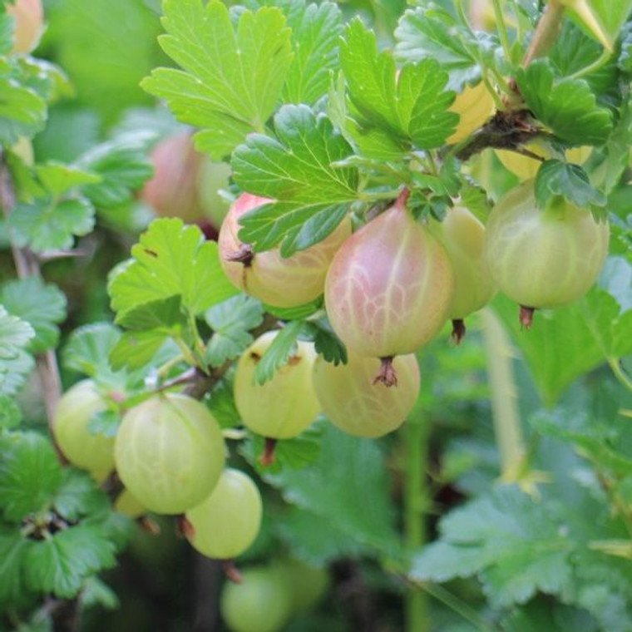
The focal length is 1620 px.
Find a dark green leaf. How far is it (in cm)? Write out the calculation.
Pixel: (295, 180)
Edge pixels: (282, 254), (308, 109)
Span in the image = √((308 − 282)² + (254 − 109)²) = 147 px
Physical span ≈ 2.2 cm
Depth = focal length × physical span / span in the image = 1620 × 2.2 / 147 = 24.2 cm
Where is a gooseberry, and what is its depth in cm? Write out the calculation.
Pixel: (388, 287)
Edge pixels: (380, 378), (405, 192)
Span in the image = √((405 − 380)² + (378 − 192)²) = 188 px
Physical span ≈ 2.8 cm
Depth = focal length × physical span / span in the image = 1620 × 2.8 / 188 = 24.1 cm
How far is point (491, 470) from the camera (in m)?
0.439
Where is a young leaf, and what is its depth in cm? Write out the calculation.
Pixel: (500, 547)
Edge pixels: (425, 547), (570, 550)
Span in the image = √((570 − 425)² + (550 − 547)²) = 145 px
Physical span ≈ 3.1 cm
Depth = focal length × physical span / span in the image = 1620 × 3.1 / 145 = 34.6 cm
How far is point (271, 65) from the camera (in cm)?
25.2
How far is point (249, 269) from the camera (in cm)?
24.8
